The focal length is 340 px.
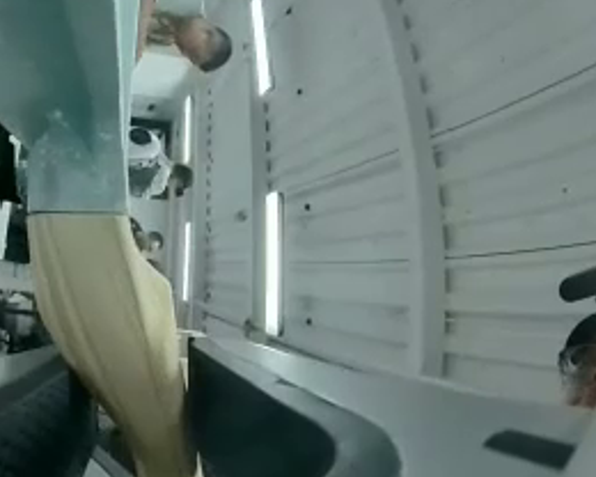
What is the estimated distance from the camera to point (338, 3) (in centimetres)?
278.4

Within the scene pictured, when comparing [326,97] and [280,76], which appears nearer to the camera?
[326,97]

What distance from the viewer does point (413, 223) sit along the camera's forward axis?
2149 millimetres

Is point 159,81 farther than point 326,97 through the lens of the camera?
Yes

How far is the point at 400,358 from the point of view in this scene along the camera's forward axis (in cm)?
245.2

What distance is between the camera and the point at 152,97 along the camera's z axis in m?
4.675

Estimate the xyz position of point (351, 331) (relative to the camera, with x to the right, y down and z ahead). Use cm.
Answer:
(42.4, 70.2, 284.5)

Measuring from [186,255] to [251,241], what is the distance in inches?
59.64

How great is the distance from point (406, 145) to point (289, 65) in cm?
192.7

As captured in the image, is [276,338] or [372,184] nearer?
[372,184]

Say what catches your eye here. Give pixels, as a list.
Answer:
- handle [138,384]

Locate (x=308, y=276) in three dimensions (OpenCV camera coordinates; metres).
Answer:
(0.096, 0.340, 3.330)

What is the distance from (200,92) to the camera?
197.53 inches

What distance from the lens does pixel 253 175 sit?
3836 millimetres

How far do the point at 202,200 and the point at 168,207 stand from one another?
1.882ft

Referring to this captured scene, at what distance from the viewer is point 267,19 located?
3.752 m

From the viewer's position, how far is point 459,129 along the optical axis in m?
2.099

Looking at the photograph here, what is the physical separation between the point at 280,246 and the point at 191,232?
2488 millimetres
